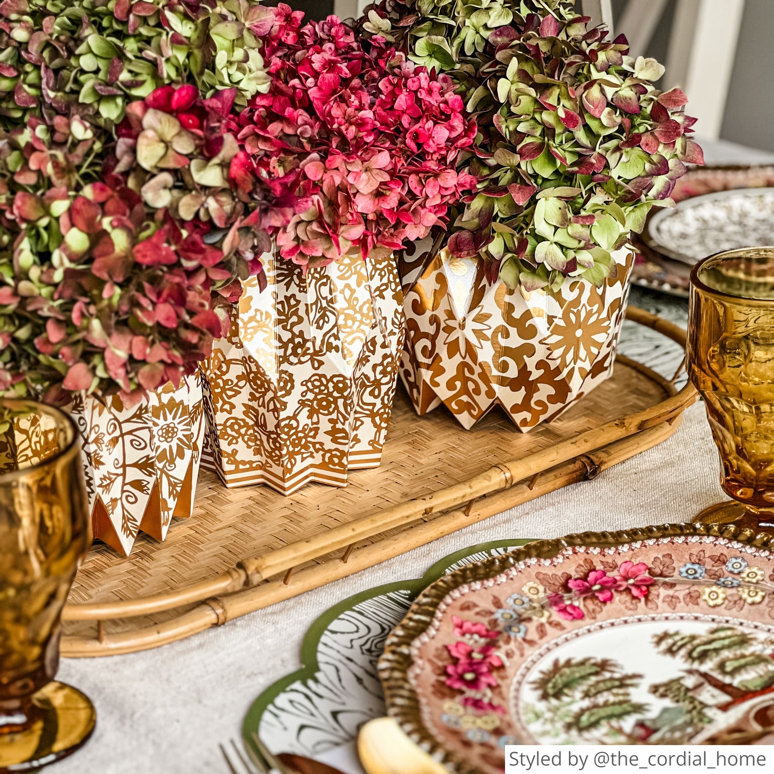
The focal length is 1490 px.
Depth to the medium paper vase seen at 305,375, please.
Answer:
841 mm.
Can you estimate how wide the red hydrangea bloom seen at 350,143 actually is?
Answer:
142 mm.
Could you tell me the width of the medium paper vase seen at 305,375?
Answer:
101 mm.
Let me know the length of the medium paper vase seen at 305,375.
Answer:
146 mm.
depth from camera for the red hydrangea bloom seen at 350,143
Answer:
782 mm.
